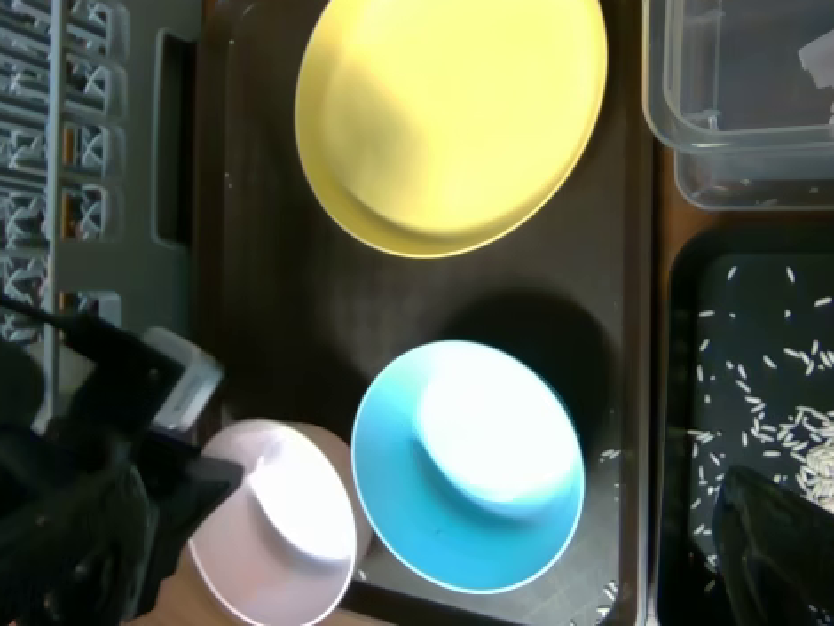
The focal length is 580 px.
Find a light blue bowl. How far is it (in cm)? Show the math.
Pixel: (481, 536)
Endpoints: (363, 502), (572, 432)
Span in the image = √((572 - 363)² + (502 - 432)²) = 220 px
Real span ≈ 11.4 cm
Depth = focal length · real span / span in the image = 580 · 11.4 / 220 = 30.1 cm
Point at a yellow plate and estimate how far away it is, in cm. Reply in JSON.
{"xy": [453, 78], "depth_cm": 32.6}
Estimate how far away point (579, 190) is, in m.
0.294
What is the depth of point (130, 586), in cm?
8.9
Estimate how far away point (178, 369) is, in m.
0.280
